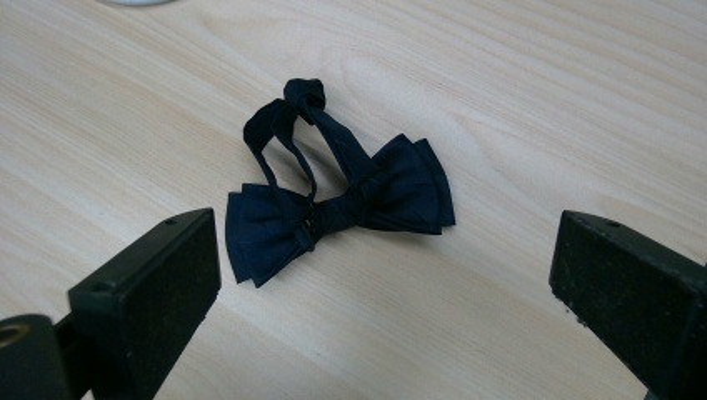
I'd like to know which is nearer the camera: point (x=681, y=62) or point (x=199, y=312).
point (x=199, y=312)

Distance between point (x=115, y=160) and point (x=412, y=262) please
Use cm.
approximately 17.9 cm

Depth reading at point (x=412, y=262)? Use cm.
approximately 18.9 cm

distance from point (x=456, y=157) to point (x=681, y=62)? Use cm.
approximately 13.2 cm

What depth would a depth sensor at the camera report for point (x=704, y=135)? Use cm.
approximately 18.8 cm

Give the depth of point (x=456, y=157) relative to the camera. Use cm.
approximately 19.6 cm

